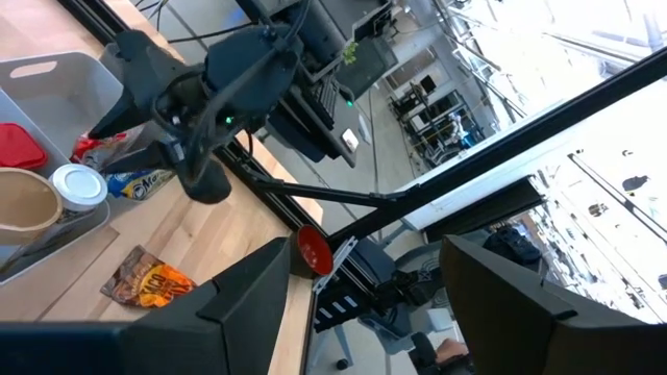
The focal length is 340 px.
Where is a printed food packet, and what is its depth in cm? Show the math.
Location: (147, 282)
Edge pixels: (136, 305), (164, 264)
Apparent span = √((164 - 136)² + (305 - 264)²) = 50 px
Actual span ≈ 6.4 cm
Distance = focal length · actual span / apparent span = 340 · 6.4 / 50 = 43.5 cm
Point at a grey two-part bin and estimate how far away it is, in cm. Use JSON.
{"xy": [60, 90], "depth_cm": 45.3}
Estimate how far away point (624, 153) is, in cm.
347.8
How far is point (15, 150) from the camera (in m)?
0.304
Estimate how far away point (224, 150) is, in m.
0.688
